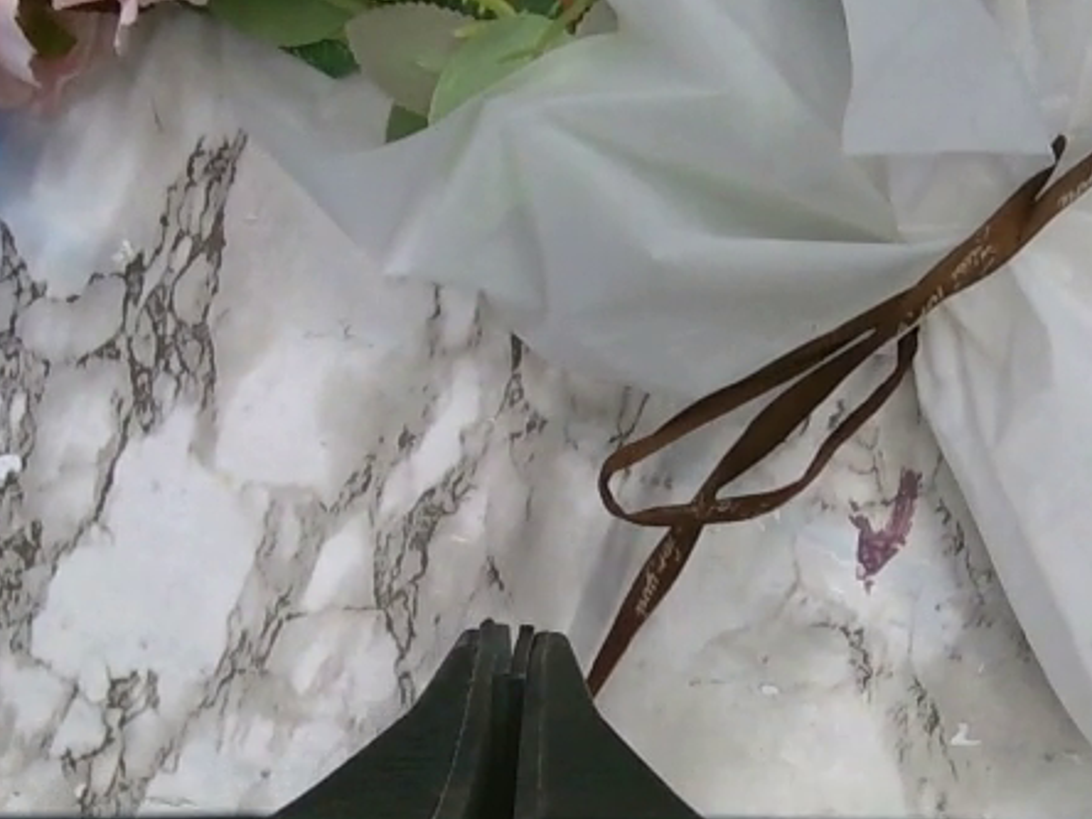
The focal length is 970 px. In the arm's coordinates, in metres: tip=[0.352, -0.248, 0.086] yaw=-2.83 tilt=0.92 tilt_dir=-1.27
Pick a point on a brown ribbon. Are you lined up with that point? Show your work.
Brown ribbon: at (817, 367)
Where the gripper would land if lowered straight down: (530, 632)
Gap right in the picture ≈ 0.058 m
Gap up in the picture ≈ 0.053 m
Picture right, in the arm's axes = (cos(yaw), sin(yaw)) = (cos(-2.83), sin(-2.83)) = (-0.952, -0.307)
Picture up, in the arm's axes = (-sin(yaw), cos(yaw)) = (0.307, -0.952)
Move = gap right × picture right + gap up × picture up = 0.058 × (-0.952, -0.307) + 0.053 × (0.307, -0.952) = (-0.039, -0.068) m
Goal = tip + move = (0.352, -0.248) + (-0.039, -0.068) = (0.313, -0.316) m
Distance to move = √((-0.039)² + (-0.068)²) = 0.078 m
Lined up (within 0.02 m)? 0.078 ≥ 0.02, so no
